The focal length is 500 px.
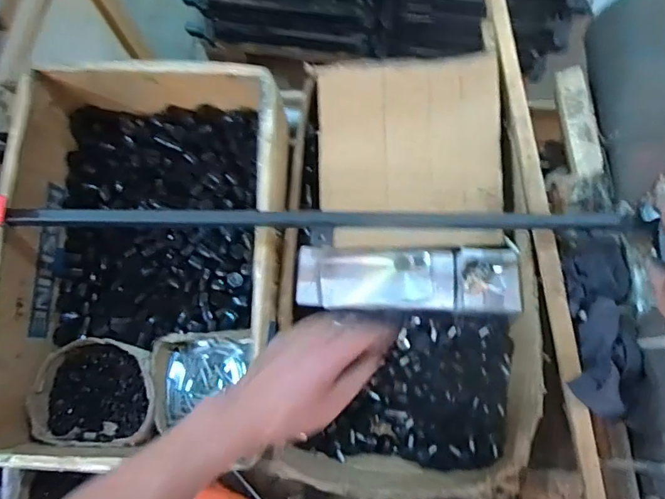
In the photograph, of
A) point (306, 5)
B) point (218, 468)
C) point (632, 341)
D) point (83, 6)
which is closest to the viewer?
point (218, 468)

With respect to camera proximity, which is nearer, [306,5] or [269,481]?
[269,481]

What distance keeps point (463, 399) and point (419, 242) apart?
9.31 inches

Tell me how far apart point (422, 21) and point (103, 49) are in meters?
0.84

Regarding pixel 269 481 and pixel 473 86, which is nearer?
pixel 473 86

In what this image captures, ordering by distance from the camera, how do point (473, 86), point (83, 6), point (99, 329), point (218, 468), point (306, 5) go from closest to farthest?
point (218, 468) < point (473, 86) < point (99, 329) < point (83, 6) < point (306, 5)

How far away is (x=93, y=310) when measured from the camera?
774 millimetres

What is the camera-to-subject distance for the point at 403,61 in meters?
0.72

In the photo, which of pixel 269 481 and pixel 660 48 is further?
pixel 269 481

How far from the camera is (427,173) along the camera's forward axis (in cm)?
70.9

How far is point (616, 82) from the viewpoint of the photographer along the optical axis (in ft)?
2.19

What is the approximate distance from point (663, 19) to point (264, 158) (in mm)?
547

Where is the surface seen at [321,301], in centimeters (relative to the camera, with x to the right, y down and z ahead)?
(-1.6, 7.4, 71.8)

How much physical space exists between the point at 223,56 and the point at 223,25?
89 mm

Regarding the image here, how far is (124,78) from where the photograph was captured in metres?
0.73

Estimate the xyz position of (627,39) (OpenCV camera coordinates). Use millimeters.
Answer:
(390, -278, 651)

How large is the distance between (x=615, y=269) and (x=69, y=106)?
796 mm

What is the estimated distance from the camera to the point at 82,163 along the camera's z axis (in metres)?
0.80

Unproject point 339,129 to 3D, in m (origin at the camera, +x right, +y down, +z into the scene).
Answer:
(0.010, -0.172, 0.718)

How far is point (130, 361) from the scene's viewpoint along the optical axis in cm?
73.2

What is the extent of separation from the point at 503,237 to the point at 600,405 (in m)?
0.24

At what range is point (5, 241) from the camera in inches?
25.41

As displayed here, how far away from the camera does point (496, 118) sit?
677mm
